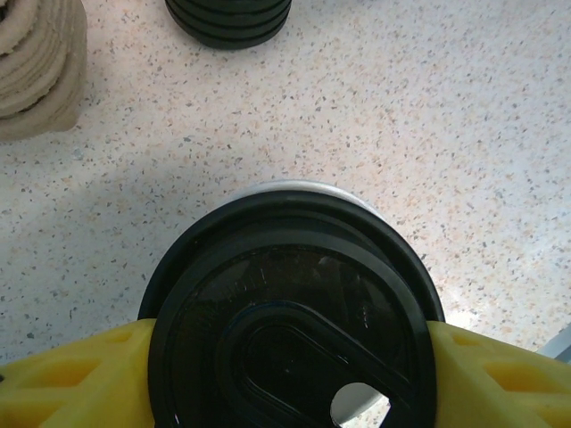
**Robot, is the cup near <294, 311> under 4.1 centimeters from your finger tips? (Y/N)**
Y

